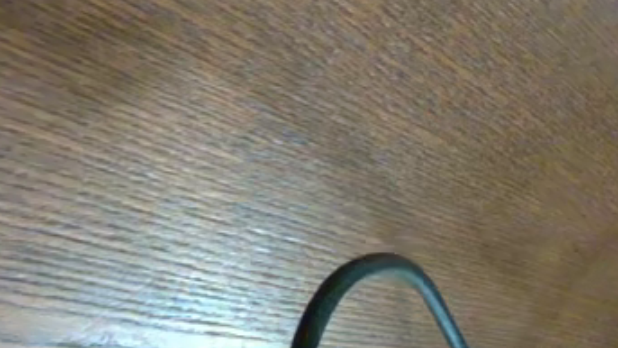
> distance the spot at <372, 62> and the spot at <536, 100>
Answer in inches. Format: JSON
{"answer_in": 2.4}
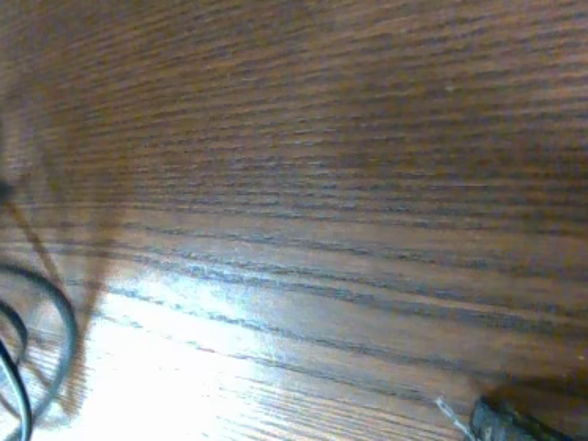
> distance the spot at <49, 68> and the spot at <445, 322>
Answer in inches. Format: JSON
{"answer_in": 4.8}
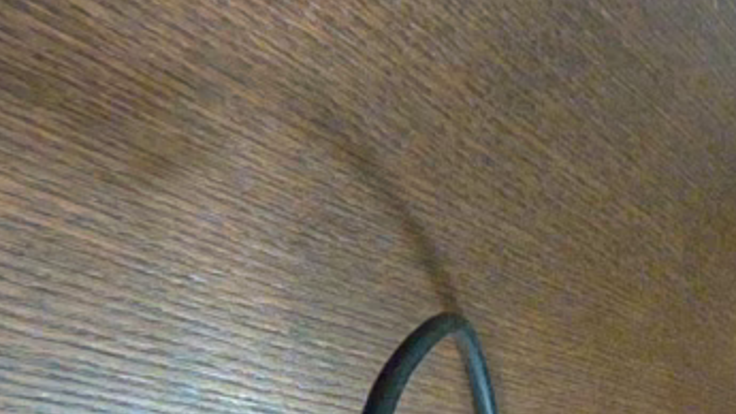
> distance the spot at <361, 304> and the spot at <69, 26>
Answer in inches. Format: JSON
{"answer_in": 2.8}
